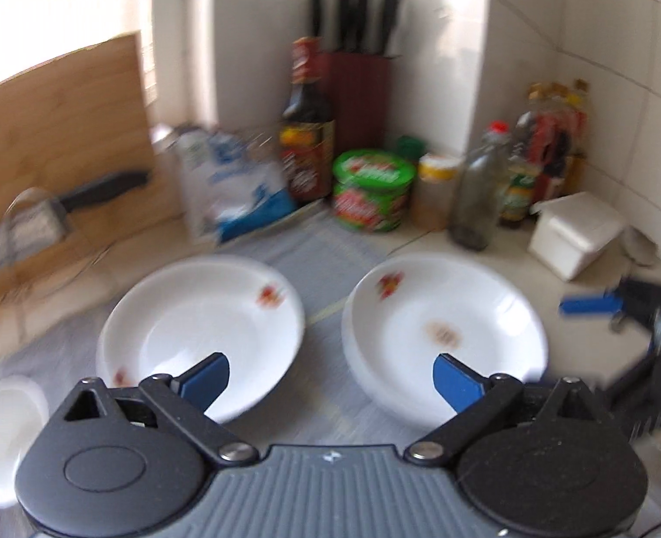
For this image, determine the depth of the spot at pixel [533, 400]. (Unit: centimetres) 7.8cm
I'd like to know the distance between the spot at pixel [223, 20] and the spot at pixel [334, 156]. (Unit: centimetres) 25.8cm
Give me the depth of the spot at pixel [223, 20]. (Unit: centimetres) 32.1cm
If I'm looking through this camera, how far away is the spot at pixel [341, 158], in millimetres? 412mm
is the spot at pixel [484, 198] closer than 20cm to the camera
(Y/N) N
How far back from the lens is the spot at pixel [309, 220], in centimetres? 42.7cm
